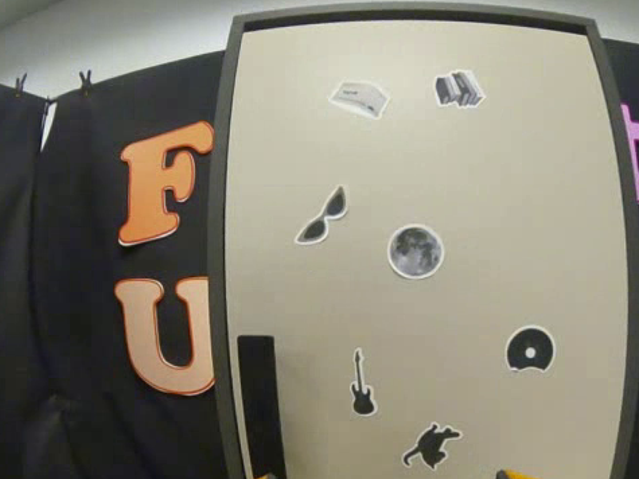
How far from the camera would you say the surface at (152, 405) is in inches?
36.2 inches

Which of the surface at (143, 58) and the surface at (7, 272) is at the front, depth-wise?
the surface at (7, 272)

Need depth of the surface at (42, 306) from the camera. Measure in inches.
39.4 inches

